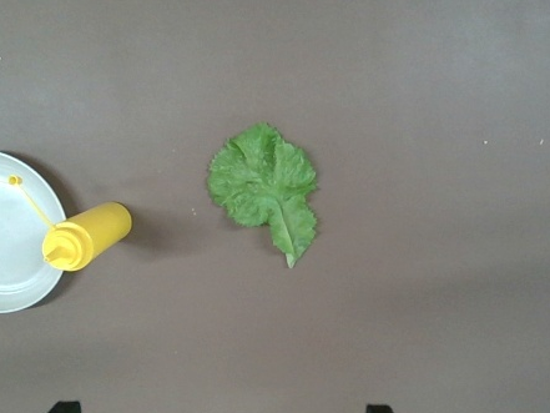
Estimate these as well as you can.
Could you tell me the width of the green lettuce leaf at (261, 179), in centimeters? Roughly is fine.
Roughly 14 centimeters.
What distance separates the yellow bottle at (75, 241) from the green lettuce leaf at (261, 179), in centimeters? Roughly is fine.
Approximately 22 centimeters.
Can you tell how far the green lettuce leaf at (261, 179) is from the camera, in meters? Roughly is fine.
Somewhere near 0.56 meters.
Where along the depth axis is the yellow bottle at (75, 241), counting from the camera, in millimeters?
About 441 millimeters.
